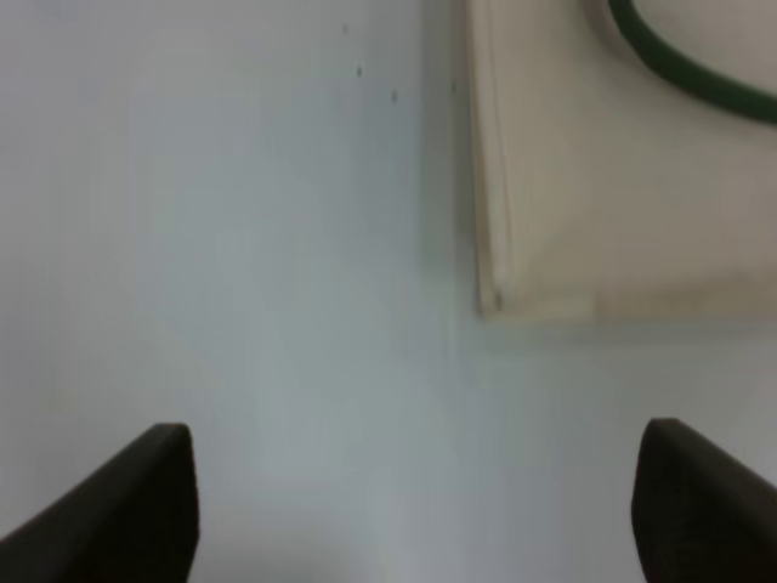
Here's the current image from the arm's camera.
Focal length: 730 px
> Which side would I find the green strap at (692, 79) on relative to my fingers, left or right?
Right
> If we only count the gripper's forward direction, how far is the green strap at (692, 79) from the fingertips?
About 28.8 centimetres
